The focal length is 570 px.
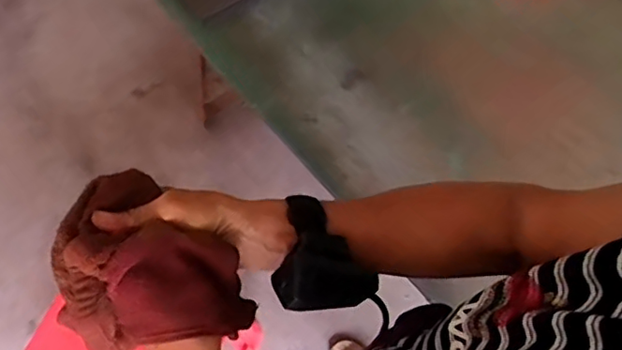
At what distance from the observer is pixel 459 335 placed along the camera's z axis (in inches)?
14.18

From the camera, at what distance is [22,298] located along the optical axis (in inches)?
53.04

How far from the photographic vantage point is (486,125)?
1090 mm

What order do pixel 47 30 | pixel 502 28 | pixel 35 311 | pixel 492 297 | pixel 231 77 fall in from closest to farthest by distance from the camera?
pixel 492 297 < pixel 231 77 < pixel 502 28 < pixel 35 311 < pixel 47 30

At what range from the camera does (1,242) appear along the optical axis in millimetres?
1390

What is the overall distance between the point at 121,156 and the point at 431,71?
0.84 metres

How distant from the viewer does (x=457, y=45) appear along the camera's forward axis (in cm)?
109.6

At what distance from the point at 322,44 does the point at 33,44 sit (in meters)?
0.97

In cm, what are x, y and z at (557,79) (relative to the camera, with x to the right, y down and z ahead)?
(44.5, -17.4, 106.6)

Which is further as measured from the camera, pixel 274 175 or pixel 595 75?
pixel 274 175

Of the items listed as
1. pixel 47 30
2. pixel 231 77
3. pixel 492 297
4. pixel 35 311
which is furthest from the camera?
pixel 47 30

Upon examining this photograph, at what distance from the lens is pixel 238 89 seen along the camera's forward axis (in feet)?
3.28

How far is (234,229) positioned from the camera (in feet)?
1.32

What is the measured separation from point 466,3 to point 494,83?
168mm

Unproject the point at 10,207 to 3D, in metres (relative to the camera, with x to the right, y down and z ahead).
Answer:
(-0.770, 0.084, 1.420)

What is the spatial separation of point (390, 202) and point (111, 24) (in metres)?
1.38

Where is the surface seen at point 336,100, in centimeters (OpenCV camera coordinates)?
(4.4, -13.0, 100.4)

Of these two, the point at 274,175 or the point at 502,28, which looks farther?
the point at 274,175

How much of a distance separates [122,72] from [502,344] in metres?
1.49

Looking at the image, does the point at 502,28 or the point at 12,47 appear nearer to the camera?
the point at 502,28

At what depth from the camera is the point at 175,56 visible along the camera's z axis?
5.305 feet

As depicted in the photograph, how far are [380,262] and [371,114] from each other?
58.5 cm

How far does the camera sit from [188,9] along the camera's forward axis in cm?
97.7
